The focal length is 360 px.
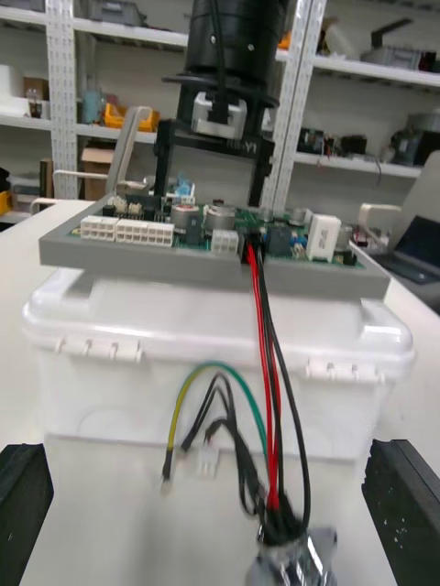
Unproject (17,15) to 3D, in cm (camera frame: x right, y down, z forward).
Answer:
(-112.0, -156.2, 200.5)

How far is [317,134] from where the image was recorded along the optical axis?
2.370 m

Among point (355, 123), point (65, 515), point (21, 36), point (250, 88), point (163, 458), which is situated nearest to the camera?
point (65, 515)

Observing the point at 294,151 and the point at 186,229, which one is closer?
the point at 186,229

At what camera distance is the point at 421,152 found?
8.141ft

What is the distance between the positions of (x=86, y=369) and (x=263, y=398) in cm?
11.8

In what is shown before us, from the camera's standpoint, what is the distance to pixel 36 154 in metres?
2.615

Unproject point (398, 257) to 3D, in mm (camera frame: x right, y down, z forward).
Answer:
(854, -160, 1685)

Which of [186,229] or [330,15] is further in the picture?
[330,15]

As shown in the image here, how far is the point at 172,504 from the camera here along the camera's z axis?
0.211 meters

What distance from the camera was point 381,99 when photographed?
268.2 centimetres

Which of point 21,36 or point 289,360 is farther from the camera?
point 21,36

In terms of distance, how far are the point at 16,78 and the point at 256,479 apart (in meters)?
2.899

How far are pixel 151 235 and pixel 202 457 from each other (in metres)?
0.153

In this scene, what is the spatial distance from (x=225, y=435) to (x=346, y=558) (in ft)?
0.325

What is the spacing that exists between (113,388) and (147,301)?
6.9cm

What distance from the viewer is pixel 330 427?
0.254 m

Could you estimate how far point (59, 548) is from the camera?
182 mm

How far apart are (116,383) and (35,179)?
2.848 meters

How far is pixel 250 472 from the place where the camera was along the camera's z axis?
0.770 feet

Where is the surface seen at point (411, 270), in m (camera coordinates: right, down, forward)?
(0.835, -0.091, 1.539)

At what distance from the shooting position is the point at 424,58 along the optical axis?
2340 mm

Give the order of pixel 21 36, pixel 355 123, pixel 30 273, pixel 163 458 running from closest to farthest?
1. pixel 163 458
2. pixel 30 273
3. pixel 21 36
4. pixel 355 123
